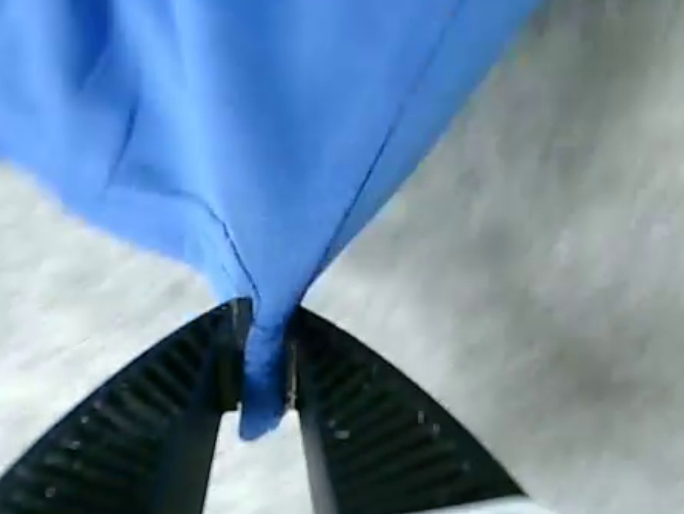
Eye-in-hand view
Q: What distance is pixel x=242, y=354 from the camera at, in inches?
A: Roughly 4.8 inches.
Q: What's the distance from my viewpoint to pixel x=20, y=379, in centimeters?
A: Its depth is about 25.4 centimeters.
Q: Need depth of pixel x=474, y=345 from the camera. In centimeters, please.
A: It's roughly 25.5 centimeters from the lens.
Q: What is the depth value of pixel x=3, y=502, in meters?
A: 0.081 meters or so.
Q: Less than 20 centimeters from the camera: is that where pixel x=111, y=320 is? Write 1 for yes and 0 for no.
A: 0
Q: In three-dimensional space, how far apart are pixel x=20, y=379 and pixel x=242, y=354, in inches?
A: Somewhere around 6.6 inches.
